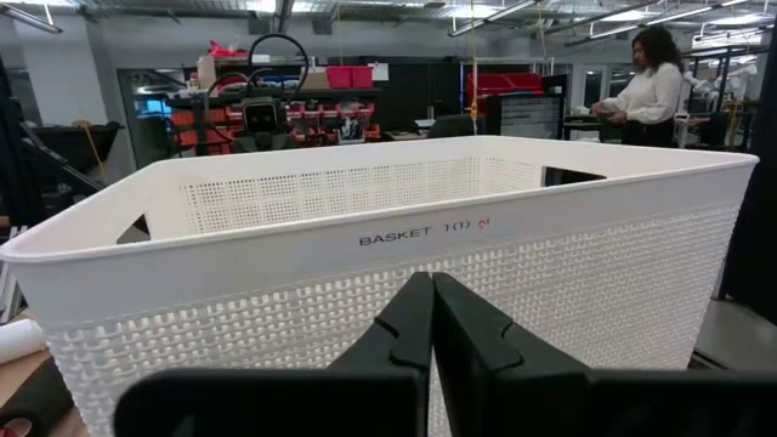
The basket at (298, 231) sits 65 millimetres from the gripper's fingertips.
